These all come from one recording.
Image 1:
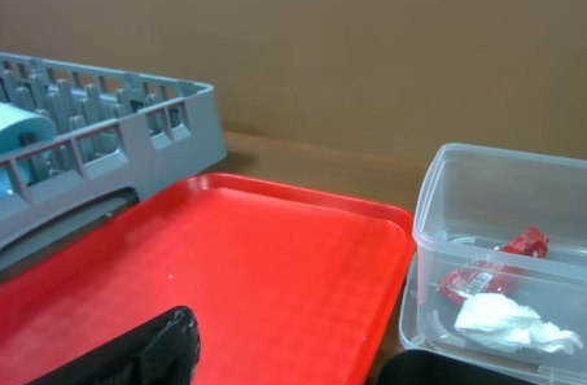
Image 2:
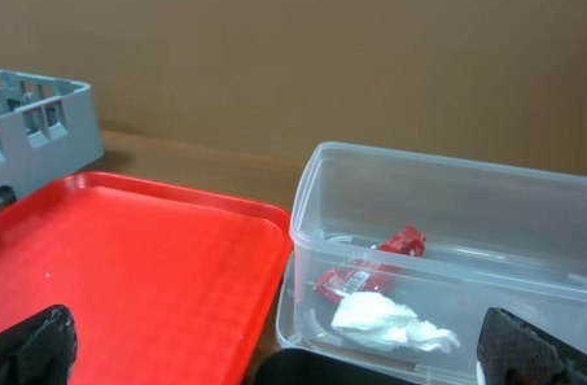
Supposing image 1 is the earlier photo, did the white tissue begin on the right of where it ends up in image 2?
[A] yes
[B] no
[A]
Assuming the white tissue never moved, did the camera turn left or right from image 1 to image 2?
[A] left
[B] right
[B]
